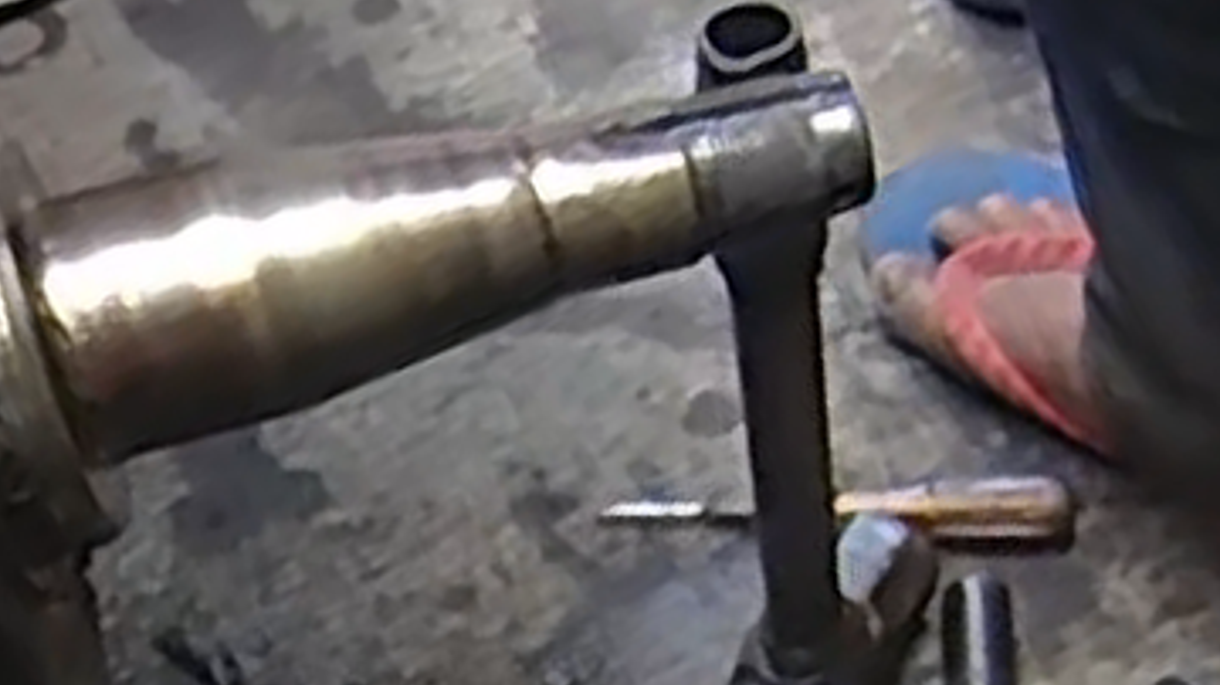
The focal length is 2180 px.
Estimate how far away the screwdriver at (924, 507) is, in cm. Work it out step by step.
Edges: (598, 513), (1078, 513)
Actual size across the line of sight ≈ 19.2 cm
Apparent size = 1078 - 598 = 480 px
Distance from the camera = focal length × actual size / apparent size = 2180 × 19.2 / 480 = 87.2 cm
